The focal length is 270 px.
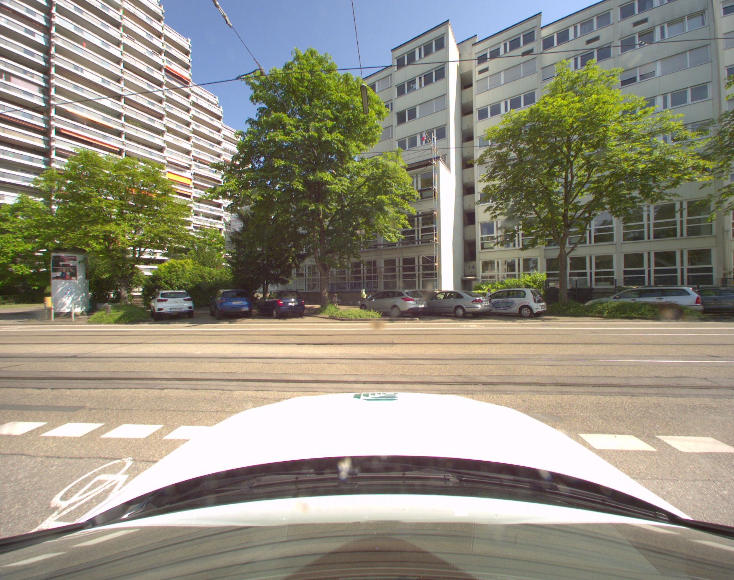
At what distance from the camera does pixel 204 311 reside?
66.3 ft

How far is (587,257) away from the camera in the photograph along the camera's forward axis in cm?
2408

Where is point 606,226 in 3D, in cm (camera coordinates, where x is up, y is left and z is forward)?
(526, -2006, 2348)

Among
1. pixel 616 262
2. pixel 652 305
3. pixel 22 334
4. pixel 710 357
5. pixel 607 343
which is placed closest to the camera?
pixel 710 357

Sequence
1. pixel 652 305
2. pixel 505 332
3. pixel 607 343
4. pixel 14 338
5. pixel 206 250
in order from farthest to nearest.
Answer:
pixel 206 250 > pixel 652 305 > pixel 14 338 > pixel 505 332 > pixel 607 343

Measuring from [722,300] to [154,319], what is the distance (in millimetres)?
29502

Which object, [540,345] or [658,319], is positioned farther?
[658,319]

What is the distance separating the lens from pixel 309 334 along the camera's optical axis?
29.2ft

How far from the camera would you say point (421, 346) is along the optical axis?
671 centimetres

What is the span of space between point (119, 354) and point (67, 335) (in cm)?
620

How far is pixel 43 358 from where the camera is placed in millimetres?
6199

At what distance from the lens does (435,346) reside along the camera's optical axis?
6.72 m

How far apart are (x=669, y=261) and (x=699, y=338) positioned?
75.5 feet

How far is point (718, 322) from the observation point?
35.3 ft

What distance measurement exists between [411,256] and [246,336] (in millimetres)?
16862

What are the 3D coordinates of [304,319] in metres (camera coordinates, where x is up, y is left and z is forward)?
(-1.58, 3.50, 14.17)

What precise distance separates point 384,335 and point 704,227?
28196 mm

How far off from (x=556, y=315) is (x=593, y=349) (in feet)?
31.3

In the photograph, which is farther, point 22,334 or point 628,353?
point 22,334

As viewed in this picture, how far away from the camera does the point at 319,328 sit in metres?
10.8

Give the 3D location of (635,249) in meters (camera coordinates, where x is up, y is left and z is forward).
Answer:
(3.11, -21.57, 22.50)

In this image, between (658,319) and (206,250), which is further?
(206,250)

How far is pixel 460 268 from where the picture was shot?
27237 millimetres
